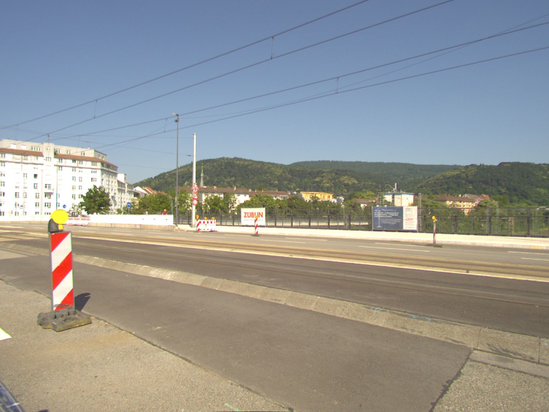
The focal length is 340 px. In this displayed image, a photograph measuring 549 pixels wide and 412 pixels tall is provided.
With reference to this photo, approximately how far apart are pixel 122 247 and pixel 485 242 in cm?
1835

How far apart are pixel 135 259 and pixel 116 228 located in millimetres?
31611

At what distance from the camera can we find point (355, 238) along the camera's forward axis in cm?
2350

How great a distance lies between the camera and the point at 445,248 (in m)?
16.9

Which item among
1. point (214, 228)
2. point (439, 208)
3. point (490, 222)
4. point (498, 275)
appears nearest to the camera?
point (498, 275)

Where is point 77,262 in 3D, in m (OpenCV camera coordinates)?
(-5.77, 1.59, 9.70)

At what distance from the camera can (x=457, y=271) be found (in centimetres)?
775

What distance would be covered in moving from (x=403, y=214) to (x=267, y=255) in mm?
19139

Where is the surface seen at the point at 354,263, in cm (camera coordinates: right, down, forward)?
(200, 138, 868)

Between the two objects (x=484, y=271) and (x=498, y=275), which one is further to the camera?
(x=484, y=271)

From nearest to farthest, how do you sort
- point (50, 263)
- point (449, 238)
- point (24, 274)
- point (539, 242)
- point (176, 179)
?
point (24, 274) < point (50, 263) < point (539, 242) < point (449, 238) < point (176, 179)

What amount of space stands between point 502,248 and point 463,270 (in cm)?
1225

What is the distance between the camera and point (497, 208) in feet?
76.0

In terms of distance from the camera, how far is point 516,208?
22538 millimetres

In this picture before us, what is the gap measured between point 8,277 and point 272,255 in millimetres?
6553

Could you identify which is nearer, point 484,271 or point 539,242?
point 484,271

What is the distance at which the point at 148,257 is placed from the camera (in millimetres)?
9568

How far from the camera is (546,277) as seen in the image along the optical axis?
7110 mm

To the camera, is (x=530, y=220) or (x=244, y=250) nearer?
(x=244, y=250)

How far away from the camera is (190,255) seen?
33.5 ft

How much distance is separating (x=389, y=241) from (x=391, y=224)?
5.85 metres

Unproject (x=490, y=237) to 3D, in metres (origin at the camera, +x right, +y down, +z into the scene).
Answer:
(13.73, 1.91, 22.61)

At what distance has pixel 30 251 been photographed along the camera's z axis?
472 inches
